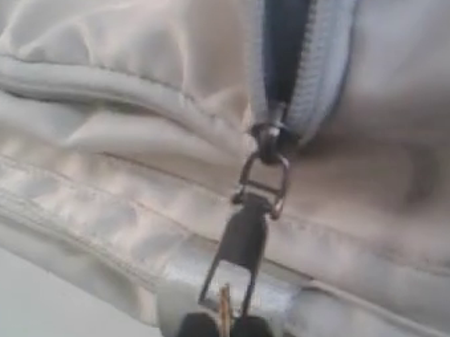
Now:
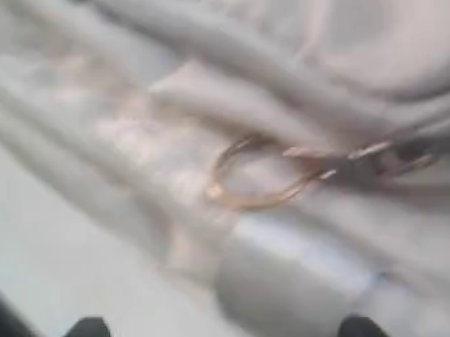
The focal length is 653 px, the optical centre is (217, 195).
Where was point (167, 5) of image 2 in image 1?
[65, 71]
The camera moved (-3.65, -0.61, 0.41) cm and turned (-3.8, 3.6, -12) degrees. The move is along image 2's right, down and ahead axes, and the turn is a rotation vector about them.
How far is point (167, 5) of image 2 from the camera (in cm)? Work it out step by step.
Match in image 1: (65, 71)
Lens distortion: small
Corrected for the turn = (65, 71) rotated by (3.8, -3.6, 12) degrees = (53, -11)
Parallax in x = 53 - 167 = -114 px
Pixels from centre = 53 - 217 = -164 px
Depth = (focal length * move right - pixels from centre * move ahead) / parallax = (653 * (-3.65) - (-164) * 0.41) / (-114) = (-2383.45 - (-67.24)) / (-114) = -2316.21 / (-114) = 20.3 cm
